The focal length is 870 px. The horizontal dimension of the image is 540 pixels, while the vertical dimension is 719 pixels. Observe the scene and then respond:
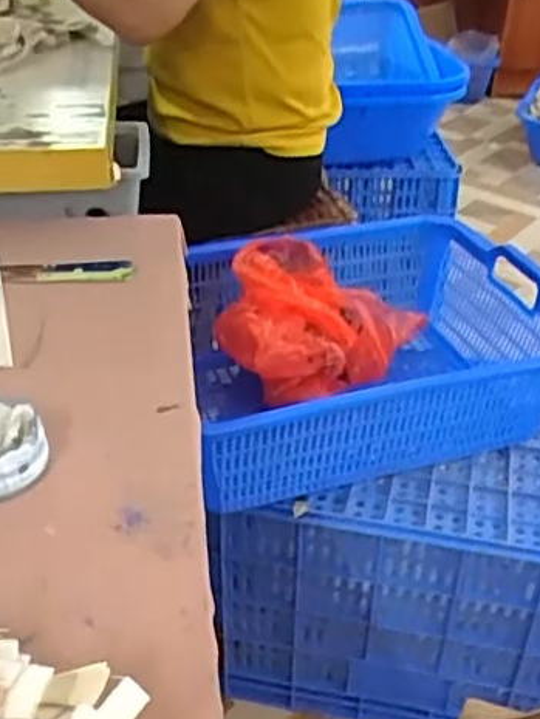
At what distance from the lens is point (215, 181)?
1208mm

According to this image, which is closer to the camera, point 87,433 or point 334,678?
point 87,433

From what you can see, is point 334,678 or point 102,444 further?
point 334,678

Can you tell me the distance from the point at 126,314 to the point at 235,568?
47.5 centimetres

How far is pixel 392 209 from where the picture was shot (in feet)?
6.180

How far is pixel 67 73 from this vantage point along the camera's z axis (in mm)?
1009

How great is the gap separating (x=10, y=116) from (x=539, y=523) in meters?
0.710

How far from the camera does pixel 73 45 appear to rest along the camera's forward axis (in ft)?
3.442

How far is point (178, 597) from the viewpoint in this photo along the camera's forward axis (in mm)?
471

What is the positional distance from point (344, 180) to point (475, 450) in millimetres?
919

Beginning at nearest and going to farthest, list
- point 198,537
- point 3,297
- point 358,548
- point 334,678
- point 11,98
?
point 198,537, point 3,297, point 11,98, point 358,548, point 334,678

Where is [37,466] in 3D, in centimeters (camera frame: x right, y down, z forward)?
(-14.1, 6.5, 53.2)

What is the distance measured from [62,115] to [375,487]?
528mm

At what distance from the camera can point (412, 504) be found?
102.0 centimetres

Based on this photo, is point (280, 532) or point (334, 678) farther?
point (334, 678)

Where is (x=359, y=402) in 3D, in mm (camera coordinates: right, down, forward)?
(95, 46, 910)

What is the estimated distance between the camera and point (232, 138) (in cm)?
118.5

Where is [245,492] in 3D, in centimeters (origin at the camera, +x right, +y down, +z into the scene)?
(-2.7, 14.8, 95.7)

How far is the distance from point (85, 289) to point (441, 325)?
25.72 inches

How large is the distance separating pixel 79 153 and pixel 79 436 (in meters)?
0.303

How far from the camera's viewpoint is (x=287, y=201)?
1.299m

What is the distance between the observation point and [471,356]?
3.990 feet

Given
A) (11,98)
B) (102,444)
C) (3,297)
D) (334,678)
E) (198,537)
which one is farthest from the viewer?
(334,678)
